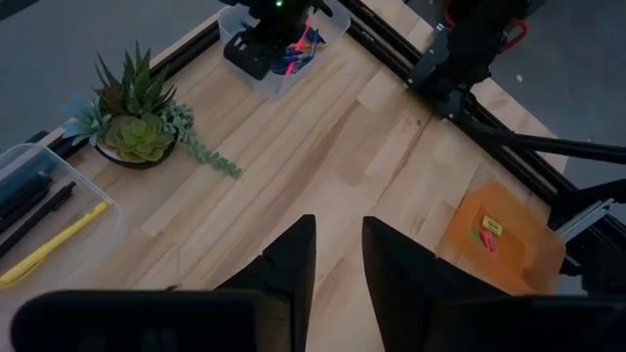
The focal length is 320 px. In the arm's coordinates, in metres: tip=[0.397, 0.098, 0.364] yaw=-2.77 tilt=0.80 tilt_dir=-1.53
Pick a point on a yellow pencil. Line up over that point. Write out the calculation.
Yellow pencil: at (21, 270)
Spot straight below the gripper: (239, 292)
Error right in the picture ≈ -0.249 m
Error up in the picture ≈ 0.020 m
Picture right, in the arm's axes = (cos(yaw), sin(yaw)) = (cos(-2.77), sin(-2.77)) = (-0.932, -0.363)
Picture up, in the arm's axes = (-sin(yaw), cos(yaw)) = (0.363, -0.932)
Move = error right × picture right + error up × picture up = -0.249 × (-0.932, -0.363) + 0.020 × (0.363, -0.932) = (0.239, 0.072) m
Target = tip + move = (0.397, 0.098) + (0.239, 0.072) = (0.636, 0.170) m
Distance to move = √(0.239² + 0.072²) = 0.250 m
Lined up to begin with (within 0.02 m)? 0.250 ≥ 0.02, so no
